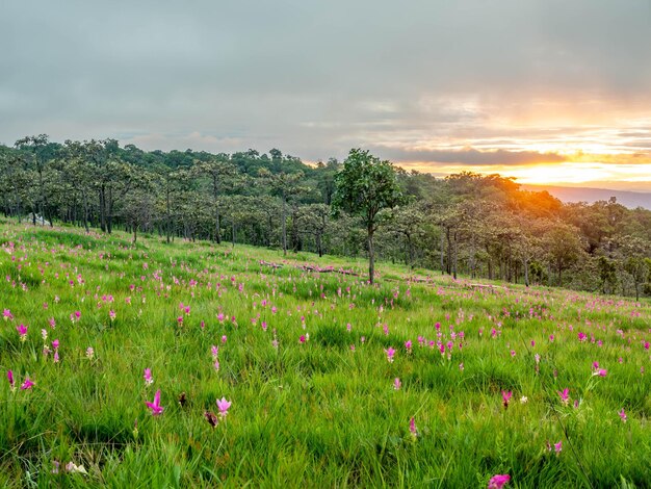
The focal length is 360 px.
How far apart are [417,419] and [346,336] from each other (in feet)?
7.65

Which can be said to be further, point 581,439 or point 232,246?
point 232,246

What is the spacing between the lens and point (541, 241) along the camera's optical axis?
74.7 meters

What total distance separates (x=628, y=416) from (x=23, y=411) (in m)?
4.52

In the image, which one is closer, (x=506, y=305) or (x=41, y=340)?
(x=41, y=340)

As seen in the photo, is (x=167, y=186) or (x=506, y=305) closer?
(x=506, y=305)

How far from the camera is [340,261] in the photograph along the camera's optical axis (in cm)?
5003

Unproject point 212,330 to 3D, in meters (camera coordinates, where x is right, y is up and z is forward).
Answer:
(-1.50, -1.14, 4.78)

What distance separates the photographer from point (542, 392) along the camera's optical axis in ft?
11.1

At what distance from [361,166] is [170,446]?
12.5 metres

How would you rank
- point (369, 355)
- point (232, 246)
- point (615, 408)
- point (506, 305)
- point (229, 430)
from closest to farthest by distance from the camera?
1. point (229, 430)
2. point (615, 408)
3. point (369, 355)
4. point (506, 305)
5. point (232, 246)

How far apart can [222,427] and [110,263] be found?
9185 millimetres

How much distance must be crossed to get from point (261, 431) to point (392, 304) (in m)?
6.36

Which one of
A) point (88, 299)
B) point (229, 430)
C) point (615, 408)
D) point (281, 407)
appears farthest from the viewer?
point (88, 299)

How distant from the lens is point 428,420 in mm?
2531

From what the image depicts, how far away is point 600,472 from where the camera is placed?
2090mm

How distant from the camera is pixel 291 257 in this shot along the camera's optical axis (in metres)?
46.1

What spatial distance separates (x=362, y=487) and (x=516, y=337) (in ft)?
16.5

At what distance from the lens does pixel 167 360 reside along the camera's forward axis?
3523 millimetres

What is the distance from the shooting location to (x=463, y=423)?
2.52 metres

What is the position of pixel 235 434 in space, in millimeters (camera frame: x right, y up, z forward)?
(-560, -1181, 2244)

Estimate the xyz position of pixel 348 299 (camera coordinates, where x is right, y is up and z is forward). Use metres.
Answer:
(0.54, -1.26, 8.33)

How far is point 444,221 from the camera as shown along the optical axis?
56.1m
